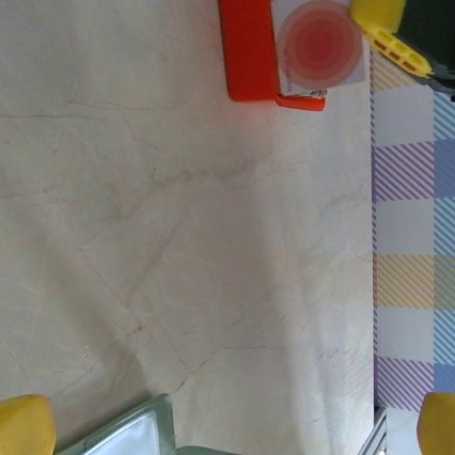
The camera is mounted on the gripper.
What advance is still needed to bring the fingertips level with the pale card at (322, 43)?
a: 23.3 centimeters b: 34.8 centimeters c: 15.6 centimeters
a: 23.3 centimeters

With depth held fixed, what translation aligns the gripper with the pale card at (322, 43)?
a: left 5.8 centimeters; up 7.9 centimeters b: left 5.8 centimeters; down 7.9 centimeters c: right 5.8 centimeters; up 7.9 centimeters d: right 5.8 centimeters; down 7.9 centimeters
c: right 5.8 centimeters; up 7.9 centimeters

